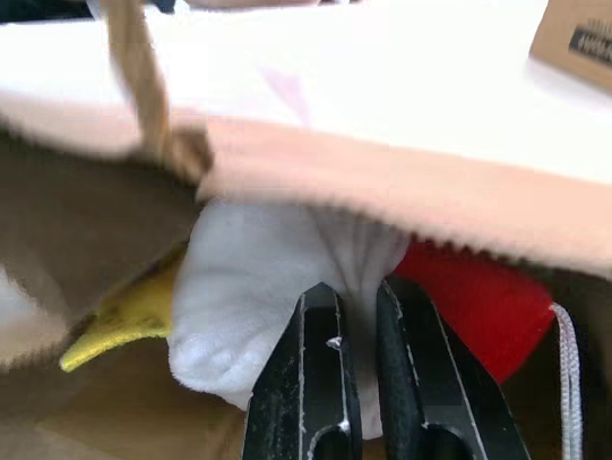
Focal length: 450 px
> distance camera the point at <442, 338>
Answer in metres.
0.07 m
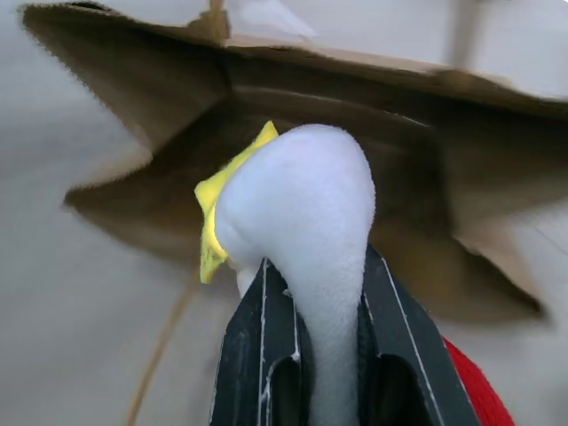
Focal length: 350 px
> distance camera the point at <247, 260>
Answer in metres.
0.08 m
